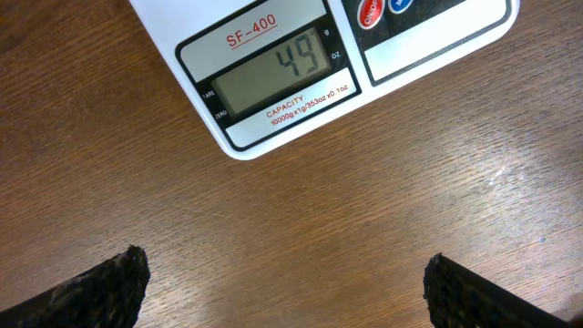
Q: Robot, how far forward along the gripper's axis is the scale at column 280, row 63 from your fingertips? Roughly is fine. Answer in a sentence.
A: Moving straight along its axis, the tool tip reaches the level of the scale at column 280, row 63 after 69 millimeters.
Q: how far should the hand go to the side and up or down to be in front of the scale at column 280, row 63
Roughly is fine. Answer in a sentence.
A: Aligning the claw with the scale at column 280, row 63 in the end effector's frame takes 5 millimeters to the left and 55 millimeters up.
